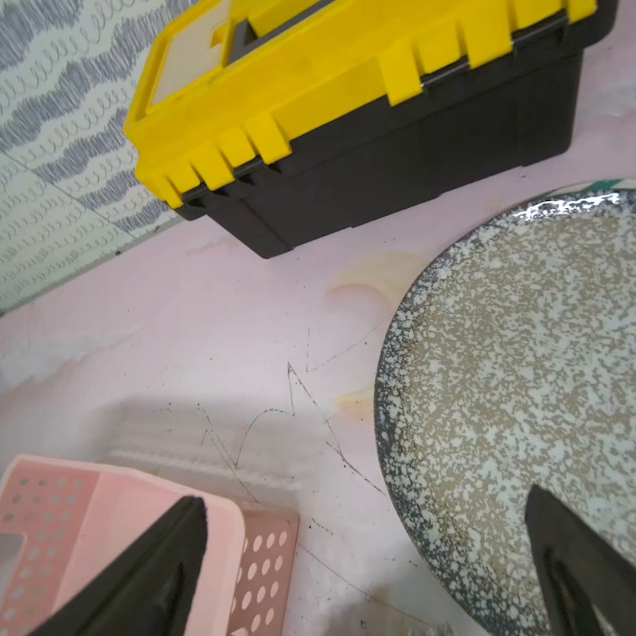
1. Horizontal alignment with the pink basket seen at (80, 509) requires moving which way, left or right?
Left
2. Give the along-axis distance from the fingertip plane to the pink basket. Give it in centimetres. A rough figure will do.
Approx. 18 cm
